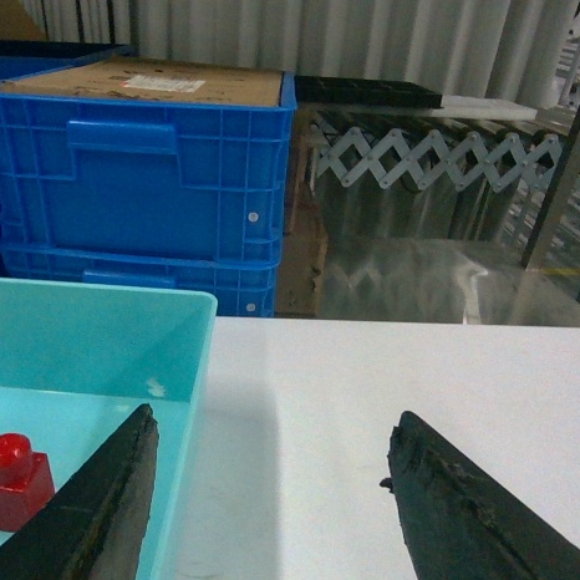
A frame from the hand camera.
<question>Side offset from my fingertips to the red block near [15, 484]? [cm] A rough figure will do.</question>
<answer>Seen from the wrist camera, the red block near [15, 484] is offset from the fingertips by 13 cm left.</answer>
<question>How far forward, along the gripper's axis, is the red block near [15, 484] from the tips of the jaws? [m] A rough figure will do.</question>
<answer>The axial distance from the jaws to the red block near [15, 484] is 0.11 m.</answer>
